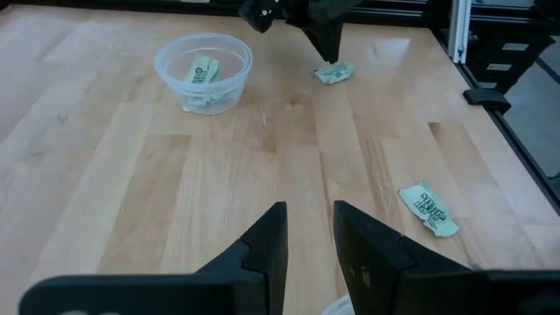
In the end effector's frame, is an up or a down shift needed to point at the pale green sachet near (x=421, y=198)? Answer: down
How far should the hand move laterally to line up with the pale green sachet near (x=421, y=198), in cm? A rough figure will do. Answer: 12 cm to the right
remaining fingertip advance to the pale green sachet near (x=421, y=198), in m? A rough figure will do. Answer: 0.15 m
